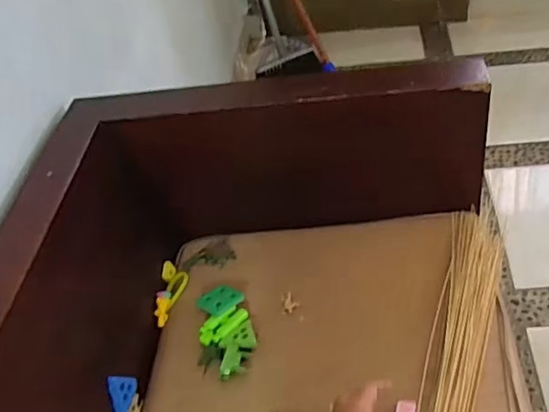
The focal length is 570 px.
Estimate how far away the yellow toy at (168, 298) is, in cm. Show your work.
Edges: (173, 263), (159, 328)
True span: about 9.8 cm
Span in the image = sqrt((173 - 159)^2 + (328 - 263)^2) = 66 px
Distance = focal length * true span / span in the image = 570 * 9.8 / 66 = 84.6 cm
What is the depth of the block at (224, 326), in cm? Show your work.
Edges: (199, 340), (246, 309)
True span: about 7.9 cm
Span in the image = sqrt((246 - 199)^2 + (340 - 309)^2) = 56 px
Distance = focal length * true span / span in the image = 570 * 7.9 / 56 = 80.4 cm
